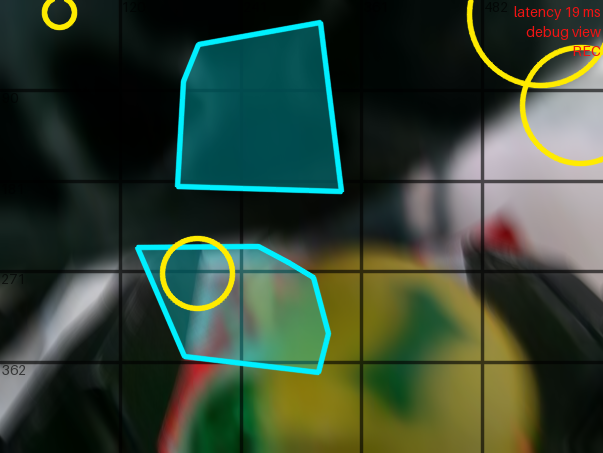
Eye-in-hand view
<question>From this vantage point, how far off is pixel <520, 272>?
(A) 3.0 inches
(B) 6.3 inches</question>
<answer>(A)</answer>
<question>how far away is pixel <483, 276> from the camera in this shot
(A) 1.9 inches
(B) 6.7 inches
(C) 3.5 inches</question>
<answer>(C)</answer>
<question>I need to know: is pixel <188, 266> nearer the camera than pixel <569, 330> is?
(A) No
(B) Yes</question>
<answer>(A)</answer>
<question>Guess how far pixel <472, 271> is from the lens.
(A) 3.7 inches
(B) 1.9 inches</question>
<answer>(A)</answer>
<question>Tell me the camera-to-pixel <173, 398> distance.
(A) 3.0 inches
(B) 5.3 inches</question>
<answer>(A)</answer>
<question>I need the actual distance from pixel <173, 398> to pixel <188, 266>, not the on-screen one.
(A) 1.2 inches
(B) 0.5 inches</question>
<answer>(A)</answer>
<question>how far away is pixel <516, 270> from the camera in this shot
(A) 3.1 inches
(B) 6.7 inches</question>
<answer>(A)</answer>
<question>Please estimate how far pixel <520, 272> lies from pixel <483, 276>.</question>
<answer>0.5 inches</answer>
